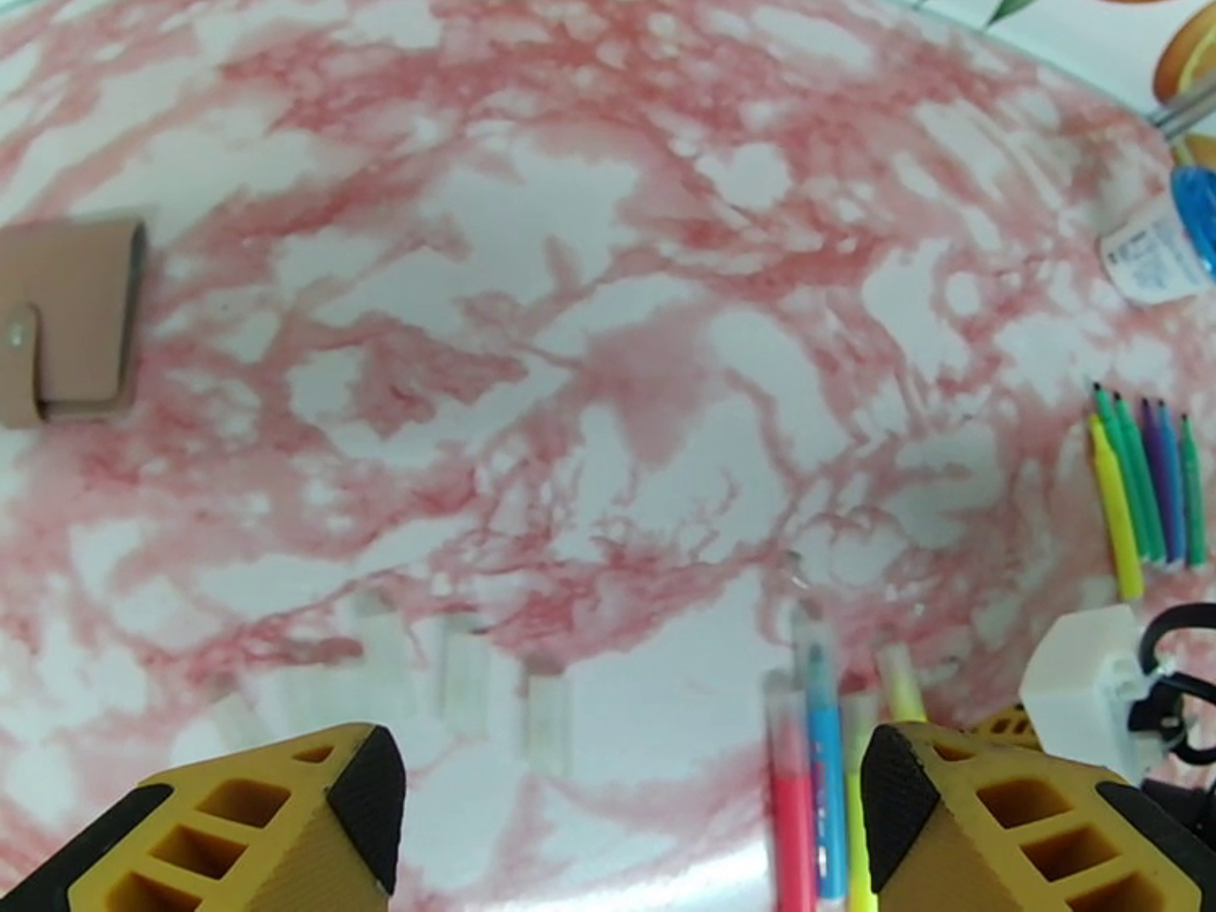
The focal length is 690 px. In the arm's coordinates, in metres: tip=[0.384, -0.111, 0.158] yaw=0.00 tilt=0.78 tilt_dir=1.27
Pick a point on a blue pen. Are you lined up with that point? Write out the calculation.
Blue pen: at (812, 637)
Where the gripper would land if lowered straight down: (517, 670)
Error right in the image ~ 0.120 m
Error up in the image ~ 0.009 m
Image right, in the arm's axes = (cos(yaw), sin(yaw)) = (cos(0.00), sin(0.00)) = (1.000, 0.000)
Image up, in the arm's axes = (-sin(yaw), cos(yaw)) = (0.000, 1.000)
Move = error right * image right + error up * image up = 0.120 * (1.000, 0.000) + 0.009 * (0.000, 1.000) = (0.120, 0.009) m
Goal = tip + move = (0.384, -0.111) + (0.120, 0.009) = (0.504, -0.102) m
Distance to move = sqrt(0.120**2 + 0.009**2) = 0.120 m
Lined up (within 0.02 m)? 0.120 >= 0.02, so no
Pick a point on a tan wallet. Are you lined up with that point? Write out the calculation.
Tan wallet: at (70, 274)
Where the gripper would land if lowered straight down: (517, 670)
Error right in the image ~ -0.191 m
Error up in the image ~ 0.128 m
Image right, in the arm's axes = (cos(yaw), sin(yaw)) = (cos(0.00), sin(0.00)) = (1.000, 0.000)
Image up, in the arm's axes = (-sin(yaw), cos(yaw)) = (0.000, 1.000)
Move = error right * image right + error up * image up = -0.191 * (1.000, 0.000) + 0.128 * (0.000, 1.000) = (-0.191, 0.128) m
Goal = tip + move = (0.384, -0.111) + (-0.191, 0.128) = (0.193, 0.017) m
Distance to move = sqrt((-0.191)**2 + 0.128**2) = 0.230 m
Lined up (within 0.02 m)? 0.230 >= 0.02, so no
